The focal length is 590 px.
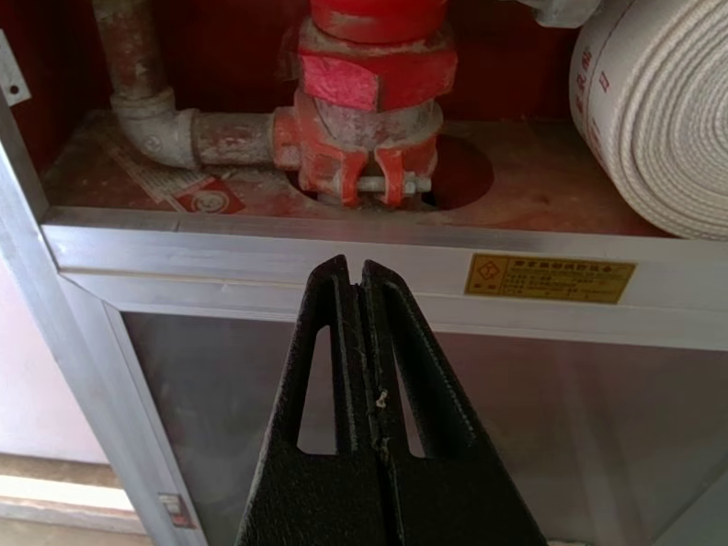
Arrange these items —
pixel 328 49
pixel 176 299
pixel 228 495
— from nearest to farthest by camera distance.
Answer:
pixel 328 49
pixel 176 299
pixel 228 495

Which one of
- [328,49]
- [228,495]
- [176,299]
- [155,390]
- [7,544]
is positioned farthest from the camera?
[7,544]

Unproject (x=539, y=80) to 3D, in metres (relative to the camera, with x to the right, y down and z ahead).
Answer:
(0.125, -0.139, 0.451)

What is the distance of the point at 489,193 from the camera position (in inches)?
15.99

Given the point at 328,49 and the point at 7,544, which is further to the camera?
the point at 7,544

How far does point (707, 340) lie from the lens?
15.57 inches

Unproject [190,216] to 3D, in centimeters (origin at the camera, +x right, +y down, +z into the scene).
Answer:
(-10.7, -3.5, 35.9)

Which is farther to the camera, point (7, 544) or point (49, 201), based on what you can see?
point (7, 544)

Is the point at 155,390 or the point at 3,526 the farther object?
the point at 3,526

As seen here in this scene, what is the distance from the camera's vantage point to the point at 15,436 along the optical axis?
0.968 meters

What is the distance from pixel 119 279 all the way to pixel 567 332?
28.9 cm

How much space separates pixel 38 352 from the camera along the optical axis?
2.614ft

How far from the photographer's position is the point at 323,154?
36.9 centimetres

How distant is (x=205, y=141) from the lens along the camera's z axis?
38.9 centimetres

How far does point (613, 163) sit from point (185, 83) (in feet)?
0.997

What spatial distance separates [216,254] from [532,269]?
0.187 meters

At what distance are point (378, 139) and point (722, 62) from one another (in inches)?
6.96

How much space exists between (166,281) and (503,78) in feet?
0.920

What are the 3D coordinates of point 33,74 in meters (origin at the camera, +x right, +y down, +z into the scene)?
(-0.216, -0.130, 0.373)

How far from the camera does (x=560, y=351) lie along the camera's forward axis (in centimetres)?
41.1

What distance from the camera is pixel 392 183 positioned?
1.156 feet

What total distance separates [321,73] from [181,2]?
0.494 ft

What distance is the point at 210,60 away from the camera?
0.438m
